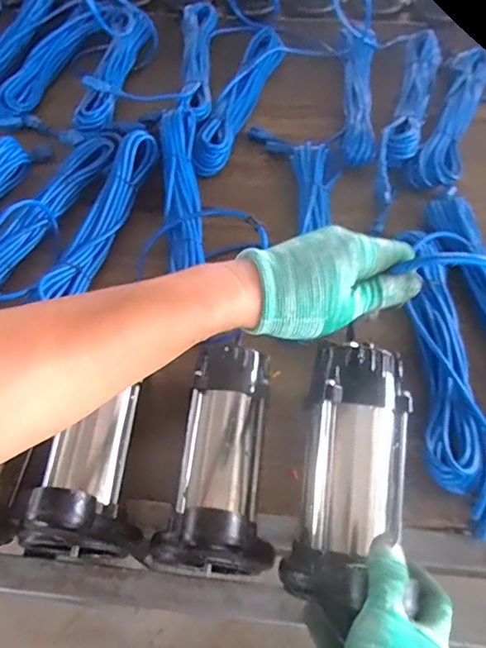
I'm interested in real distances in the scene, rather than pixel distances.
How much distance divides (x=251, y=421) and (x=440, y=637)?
26.0cm

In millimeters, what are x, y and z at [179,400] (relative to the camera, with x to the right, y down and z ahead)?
(-77, 93, 630)

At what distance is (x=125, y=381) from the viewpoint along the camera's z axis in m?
0.355

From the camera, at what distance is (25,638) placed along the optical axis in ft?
3.917

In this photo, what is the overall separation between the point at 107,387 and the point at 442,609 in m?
0.297

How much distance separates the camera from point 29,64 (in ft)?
3.113

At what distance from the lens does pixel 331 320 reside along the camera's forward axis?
360 millimetres

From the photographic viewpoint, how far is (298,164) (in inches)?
31.52

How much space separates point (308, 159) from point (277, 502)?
19.96 inches

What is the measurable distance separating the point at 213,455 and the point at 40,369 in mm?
279

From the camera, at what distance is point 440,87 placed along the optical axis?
90.9 centimetres

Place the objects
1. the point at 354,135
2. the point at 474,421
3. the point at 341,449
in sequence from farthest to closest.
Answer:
the point at 354,135 → the point at 474,421 → the point at 341,449

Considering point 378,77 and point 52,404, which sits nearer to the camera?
point 52,404

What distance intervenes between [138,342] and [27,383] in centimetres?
7.0

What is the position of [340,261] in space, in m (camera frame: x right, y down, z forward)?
(0.066, -0.042, 0.352)

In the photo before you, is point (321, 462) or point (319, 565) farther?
point (321, 462)

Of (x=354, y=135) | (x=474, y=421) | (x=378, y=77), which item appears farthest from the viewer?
(x=378, y=77)

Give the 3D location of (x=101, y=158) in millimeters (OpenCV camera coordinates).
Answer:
(-224, -262, 819)

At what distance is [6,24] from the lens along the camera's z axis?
1008 millimetres

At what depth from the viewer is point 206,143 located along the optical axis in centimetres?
83.1

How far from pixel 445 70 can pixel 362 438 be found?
2.473 ft

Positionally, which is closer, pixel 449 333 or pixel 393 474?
pixel 393 474

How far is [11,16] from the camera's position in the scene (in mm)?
1035
